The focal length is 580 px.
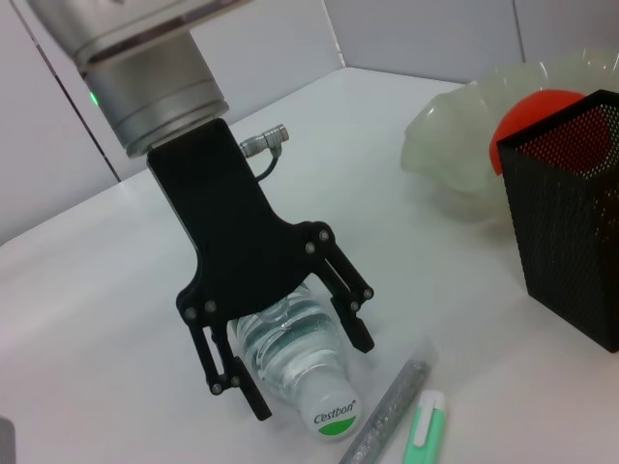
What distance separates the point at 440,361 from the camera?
1.160ft

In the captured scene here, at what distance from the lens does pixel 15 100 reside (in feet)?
2.553

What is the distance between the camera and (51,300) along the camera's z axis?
612 millimetres

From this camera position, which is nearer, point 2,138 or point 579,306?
point 579,306

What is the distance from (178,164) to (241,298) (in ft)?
0.237

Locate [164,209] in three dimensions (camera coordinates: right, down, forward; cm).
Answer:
(-18.4, -2.9, 71.5)

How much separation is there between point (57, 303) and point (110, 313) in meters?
0.094

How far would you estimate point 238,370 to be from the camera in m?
0.321

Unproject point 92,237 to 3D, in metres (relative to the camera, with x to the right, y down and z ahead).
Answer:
(-0.273, 0.005, 0.721)

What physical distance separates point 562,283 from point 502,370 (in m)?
0.059

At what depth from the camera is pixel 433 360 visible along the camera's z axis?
0.356 m

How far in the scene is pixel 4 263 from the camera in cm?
75.1

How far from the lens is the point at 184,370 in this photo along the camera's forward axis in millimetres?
435

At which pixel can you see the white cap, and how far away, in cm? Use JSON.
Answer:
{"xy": [334, 421], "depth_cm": 32.0}

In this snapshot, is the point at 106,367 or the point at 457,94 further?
the point at 457,94

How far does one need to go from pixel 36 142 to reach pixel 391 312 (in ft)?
2.023

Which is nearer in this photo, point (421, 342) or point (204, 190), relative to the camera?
point (204, 190)

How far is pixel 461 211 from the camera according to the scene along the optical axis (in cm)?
48.1
